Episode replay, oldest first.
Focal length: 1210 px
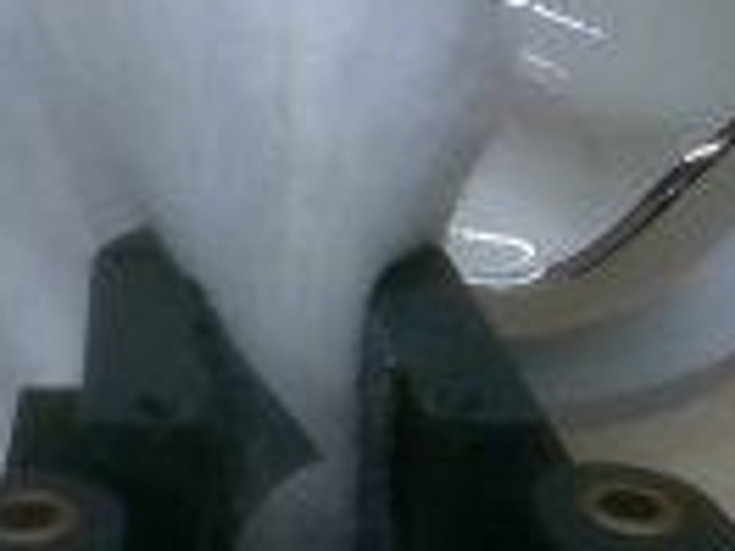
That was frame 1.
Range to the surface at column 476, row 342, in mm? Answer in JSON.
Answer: {"value_mm": 88}
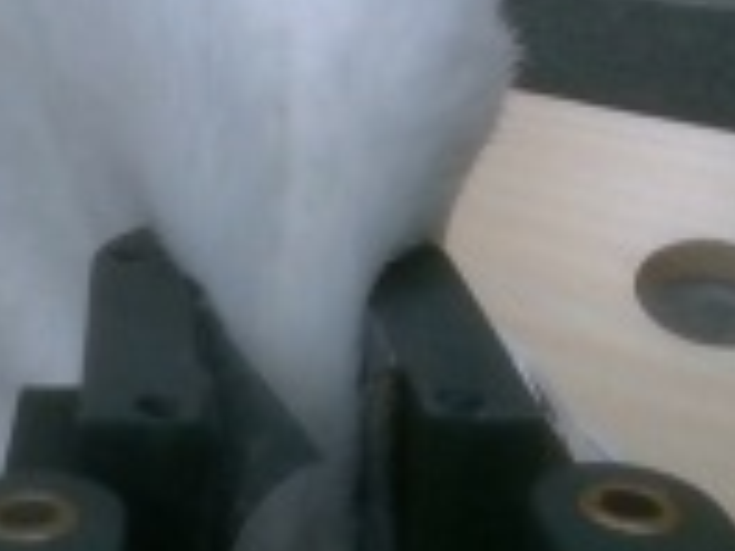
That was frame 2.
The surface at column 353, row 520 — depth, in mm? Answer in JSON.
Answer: {"value_mm": 95}
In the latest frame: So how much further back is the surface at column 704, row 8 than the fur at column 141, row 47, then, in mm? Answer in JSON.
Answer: {"value_mm": 1607}
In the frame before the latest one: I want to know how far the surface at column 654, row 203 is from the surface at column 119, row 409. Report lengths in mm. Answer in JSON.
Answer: {"value_mm": 160}
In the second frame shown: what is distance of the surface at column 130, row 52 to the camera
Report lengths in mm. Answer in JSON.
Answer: {"value_mm": 99}
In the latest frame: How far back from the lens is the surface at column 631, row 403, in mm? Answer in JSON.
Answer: {"value_mm": 394}
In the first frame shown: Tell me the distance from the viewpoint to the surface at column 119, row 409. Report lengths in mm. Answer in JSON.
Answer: {"value_mm": 76}
